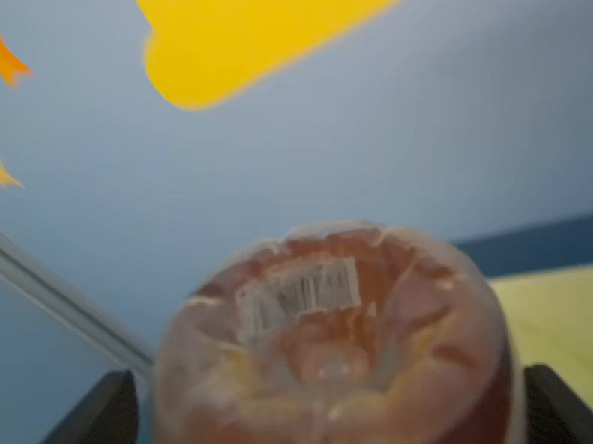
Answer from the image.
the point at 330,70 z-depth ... 13 inches.
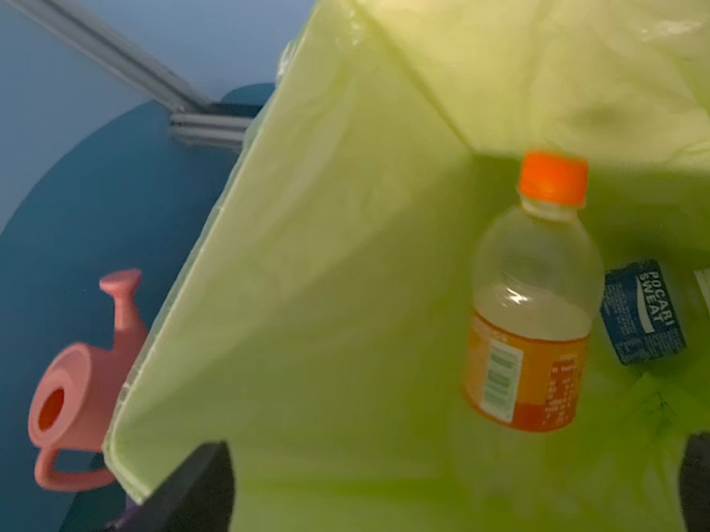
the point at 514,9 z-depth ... 8 inches.
